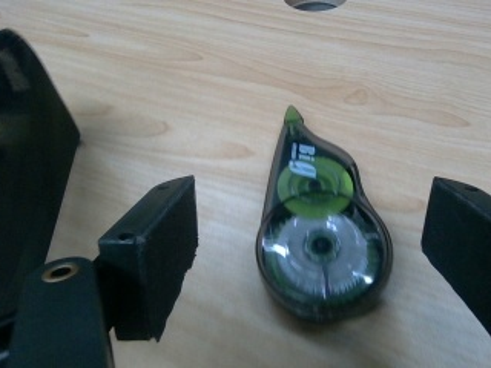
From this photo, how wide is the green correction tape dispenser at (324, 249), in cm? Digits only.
4.9
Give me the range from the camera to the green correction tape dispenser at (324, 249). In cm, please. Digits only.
11.9
